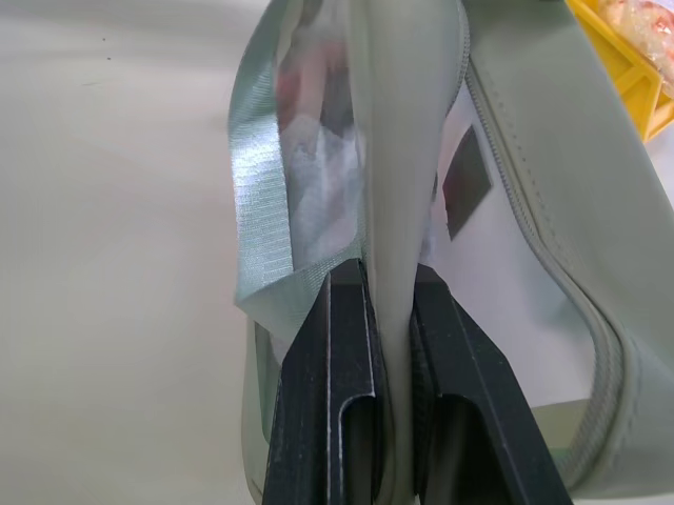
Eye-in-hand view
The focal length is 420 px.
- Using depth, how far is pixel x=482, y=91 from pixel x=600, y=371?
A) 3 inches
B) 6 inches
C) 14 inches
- A)
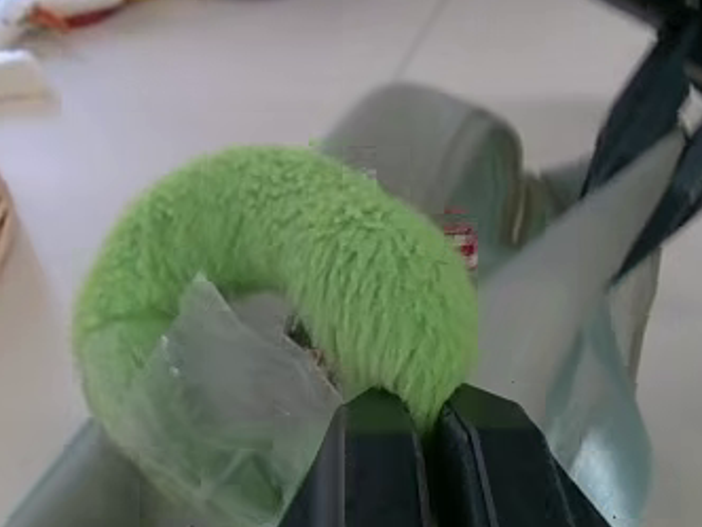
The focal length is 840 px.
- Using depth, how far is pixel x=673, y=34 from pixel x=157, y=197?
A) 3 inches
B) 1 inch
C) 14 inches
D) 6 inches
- D)
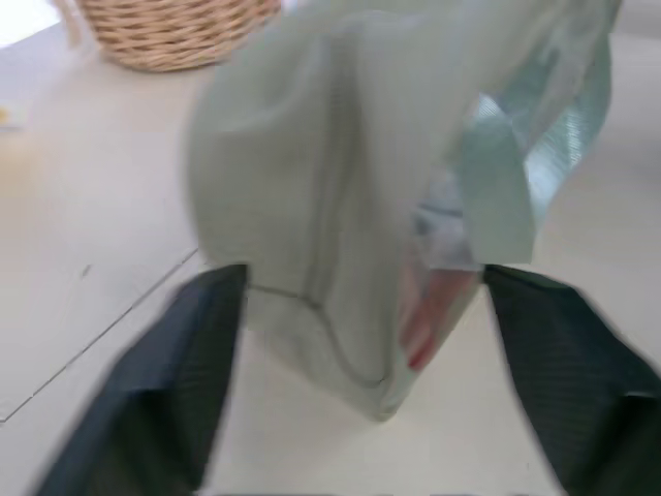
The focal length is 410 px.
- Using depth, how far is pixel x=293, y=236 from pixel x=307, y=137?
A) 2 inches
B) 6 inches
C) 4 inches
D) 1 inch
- D)
